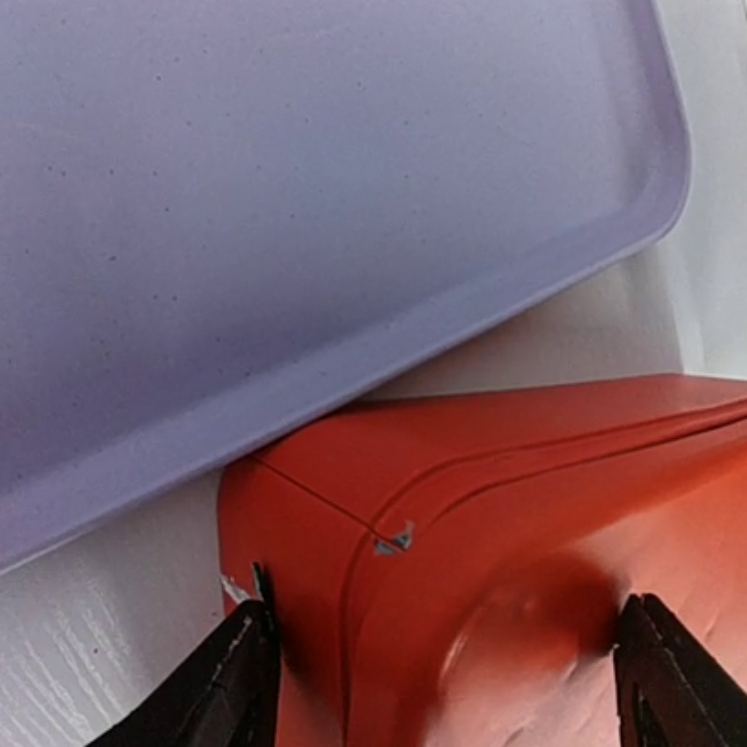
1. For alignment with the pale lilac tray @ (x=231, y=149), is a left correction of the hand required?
yes
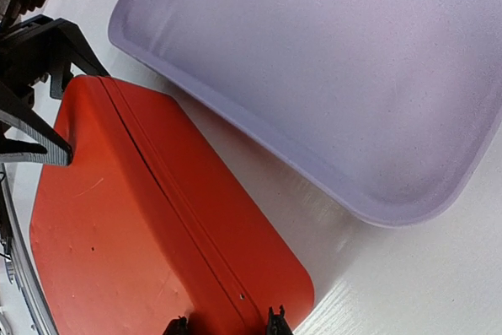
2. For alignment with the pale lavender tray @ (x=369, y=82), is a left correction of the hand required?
no
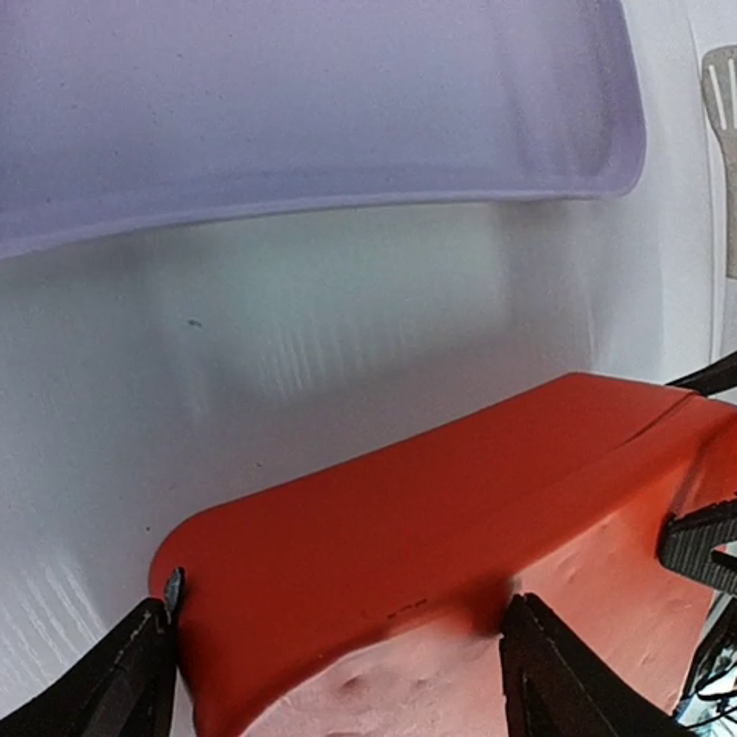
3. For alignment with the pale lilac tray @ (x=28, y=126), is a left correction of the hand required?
yes
